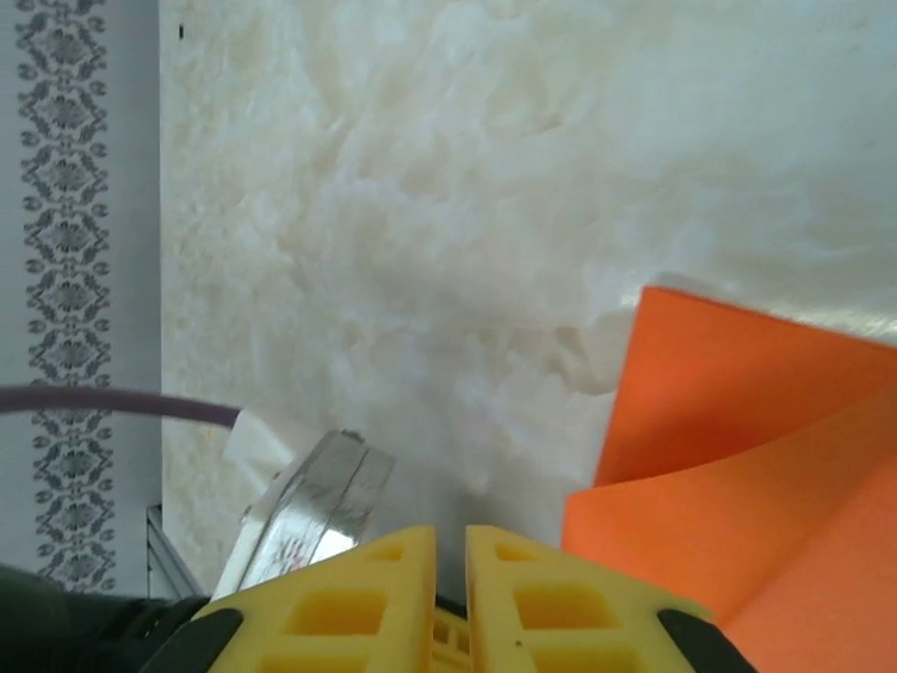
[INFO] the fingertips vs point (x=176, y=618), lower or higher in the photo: higher
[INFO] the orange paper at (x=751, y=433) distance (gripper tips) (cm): 9
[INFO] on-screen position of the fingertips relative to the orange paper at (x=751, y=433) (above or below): below
